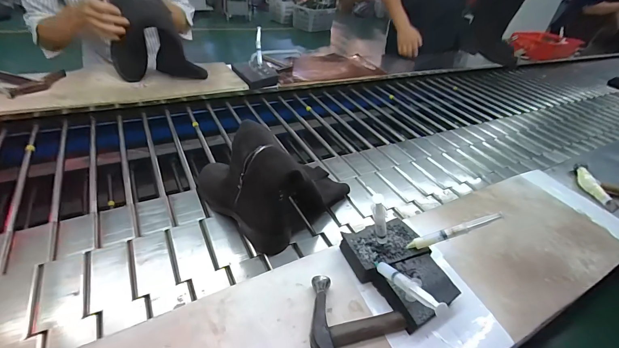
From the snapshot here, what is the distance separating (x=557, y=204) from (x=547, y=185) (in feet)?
0.196

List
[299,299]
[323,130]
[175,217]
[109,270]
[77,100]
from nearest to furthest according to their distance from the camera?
[299,299], [109,270], [175,217], [77,100], [323,130]

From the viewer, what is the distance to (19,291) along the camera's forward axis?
0.466 meters

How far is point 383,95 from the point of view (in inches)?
49.76

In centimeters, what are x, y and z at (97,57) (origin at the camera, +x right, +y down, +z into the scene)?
(-84.2, -46.4, 122.8)

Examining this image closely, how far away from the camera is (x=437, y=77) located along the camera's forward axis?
148.9cm

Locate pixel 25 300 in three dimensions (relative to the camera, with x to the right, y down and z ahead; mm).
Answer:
(-420, 187, 457)

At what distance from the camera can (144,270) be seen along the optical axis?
0.516 meters

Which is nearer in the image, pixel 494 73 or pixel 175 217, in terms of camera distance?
pixel 175 217

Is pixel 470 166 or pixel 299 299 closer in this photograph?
pixel 299 299

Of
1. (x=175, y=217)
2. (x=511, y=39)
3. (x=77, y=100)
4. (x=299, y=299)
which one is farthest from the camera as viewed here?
(x=511, y=39)

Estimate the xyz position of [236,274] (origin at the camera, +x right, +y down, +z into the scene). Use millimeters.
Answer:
(-126, 172, 530)

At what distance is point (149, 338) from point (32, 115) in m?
0.772

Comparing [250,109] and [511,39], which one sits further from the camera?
[511,39]

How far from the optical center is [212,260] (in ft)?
1.790

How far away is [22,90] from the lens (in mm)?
813

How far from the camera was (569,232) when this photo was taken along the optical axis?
0.638 metres

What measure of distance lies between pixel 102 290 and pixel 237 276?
20.4cm

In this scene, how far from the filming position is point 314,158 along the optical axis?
2.779 feet

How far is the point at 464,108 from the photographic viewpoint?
1.286 metres

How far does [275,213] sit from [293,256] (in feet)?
0.317

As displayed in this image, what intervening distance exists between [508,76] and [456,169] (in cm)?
97.2

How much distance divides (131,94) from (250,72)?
381mm
